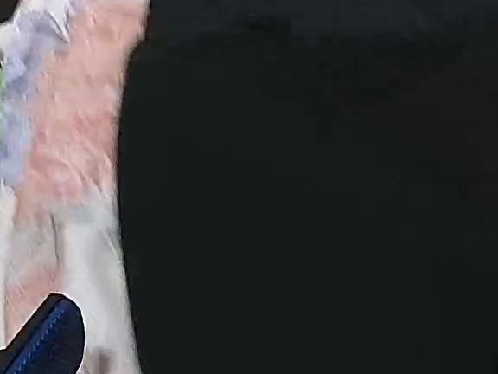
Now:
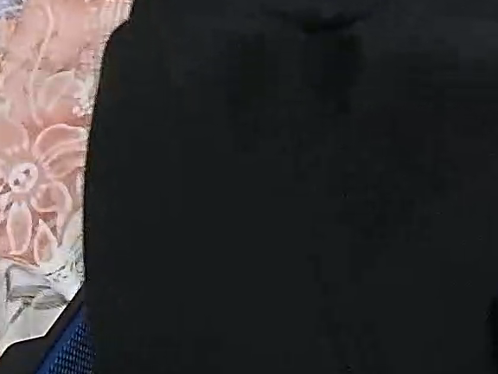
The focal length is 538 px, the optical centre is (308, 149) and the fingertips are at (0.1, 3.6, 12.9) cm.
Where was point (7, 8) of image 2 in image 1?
[55, 45]
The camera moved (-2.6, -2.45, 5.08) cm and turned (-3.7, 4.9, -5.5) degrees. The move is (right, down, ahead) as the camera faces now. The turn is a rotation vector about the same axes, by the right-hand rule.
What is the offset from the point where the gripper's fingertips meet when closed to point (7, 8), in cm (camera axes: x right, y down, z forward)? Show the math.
Match in image 1: (55, 45)
Lens distortion: too large to triangulate
Depth by eye ~ 14.4 cm
Right of the camera ~ -9.4 cm
Down from the camera ~ -4.4 cm
From the fingertips = (right, down, depth) - fingertips = (-9.4, -4.4, 14.4) - (0.1, 3.6, 12.9) = (-9.5, -8.0, 1.5) cm
Between the fingers? no
